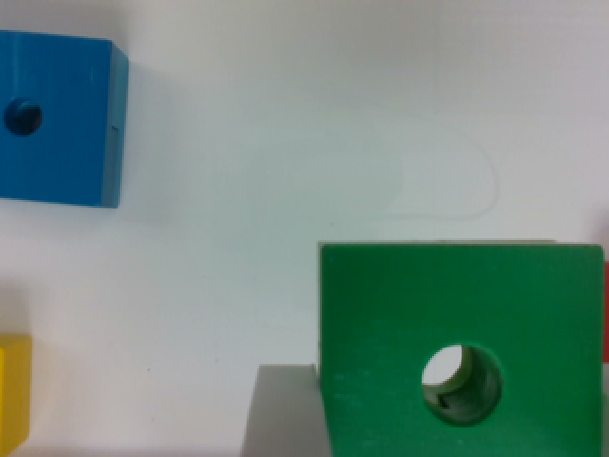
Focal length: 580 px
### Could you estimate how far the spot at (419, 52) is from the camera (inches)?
Roughly 10.7 inches.

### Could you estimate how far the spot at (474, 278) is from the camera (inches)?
Roughly 4.1 inches.

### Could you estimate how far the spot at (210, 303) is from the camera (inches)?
Roughly 10.6 inches.

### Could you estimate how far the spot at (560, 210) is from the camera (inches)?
Roughly 10.8 inches.

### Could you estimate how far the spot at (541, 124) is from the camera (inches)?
Roughly 10.8 inches.

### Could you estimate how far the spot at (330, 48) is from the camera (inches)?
Roughly 10.6 inches.

